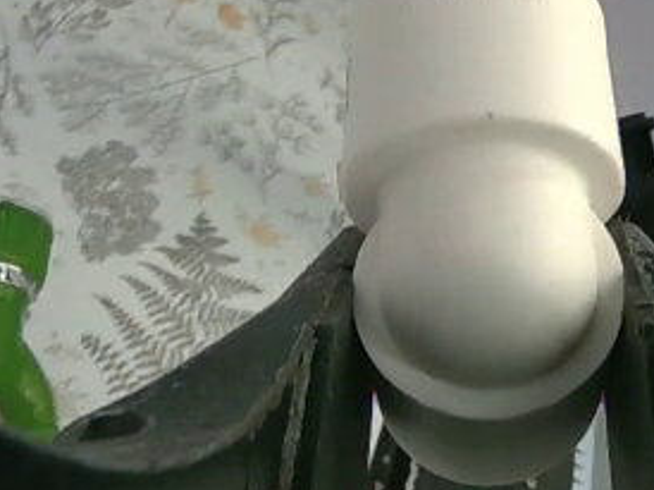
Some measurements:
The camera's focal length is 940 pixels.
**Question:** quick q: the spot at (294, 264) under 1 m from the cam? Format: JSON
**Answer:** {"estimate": true}

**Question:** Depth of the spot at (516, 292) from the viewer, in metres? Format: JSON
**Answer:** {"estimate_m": 0.103}

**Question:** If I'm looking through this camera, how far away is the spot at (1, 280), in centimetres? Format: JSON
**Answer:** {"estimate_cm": 35.2}

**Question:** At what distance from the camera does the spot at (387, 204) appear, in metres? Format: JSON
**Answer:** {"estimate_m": 0.114}

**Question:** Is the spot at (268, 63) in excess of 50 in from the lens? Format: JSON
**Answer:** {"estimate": false}

